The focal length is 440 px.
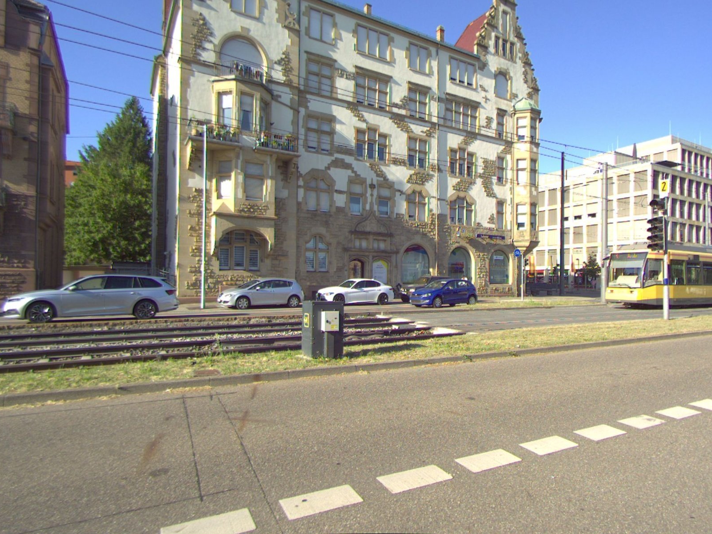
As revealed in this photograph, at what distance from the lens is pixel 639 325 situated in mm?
10628

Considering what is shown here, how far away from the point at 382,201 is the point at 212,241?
13.1m

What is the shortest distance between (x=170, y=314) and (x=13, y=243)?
11264 mm

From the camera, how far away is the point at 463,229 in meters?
33.5

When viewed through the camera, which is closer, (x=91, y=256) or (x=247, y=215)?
(x=247, y=215)

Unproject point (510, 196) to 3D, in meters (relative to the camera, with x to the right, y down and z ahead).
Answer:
(12.99, -5.76, 36.20)

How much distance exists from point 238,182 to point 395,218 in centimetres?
1123

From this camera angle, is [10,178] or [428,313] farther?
[10,178]

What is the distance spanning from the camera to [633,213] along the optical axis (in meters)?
67.8

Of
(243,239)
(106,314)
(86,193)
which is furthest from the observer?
(86,193)

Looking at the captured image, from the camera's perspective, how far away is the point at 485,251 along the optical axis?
34.9 meters

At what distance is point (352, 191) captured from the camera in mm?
29488

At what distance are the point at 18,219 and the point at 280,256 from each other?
1230cm

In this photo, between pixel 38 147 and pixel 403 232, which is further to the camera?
pixel 403 232

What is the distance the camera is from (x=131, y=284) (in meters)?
14.6

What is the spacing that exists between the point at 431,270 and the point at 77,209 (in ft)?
106

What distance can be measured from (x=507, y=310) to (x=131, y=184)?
39.3m

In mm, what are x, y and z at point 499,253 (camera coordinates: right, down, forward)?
(12018, -1071, 35999)

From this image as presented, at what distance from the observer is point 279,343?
30.0ft

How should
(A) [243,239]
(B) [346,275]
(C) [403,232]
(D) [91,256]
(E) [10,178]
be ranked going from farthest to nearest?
(D) [91,256]
(C) [403,232]
(B) [346,275]
(A) [243,239]
(E) [10,178]

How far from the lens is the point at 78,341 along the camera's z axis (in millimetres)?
9533

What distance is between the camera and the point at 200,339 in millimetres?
9775

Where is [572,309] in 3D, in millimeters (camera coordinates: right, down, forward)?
(9360, 1743, 18427)
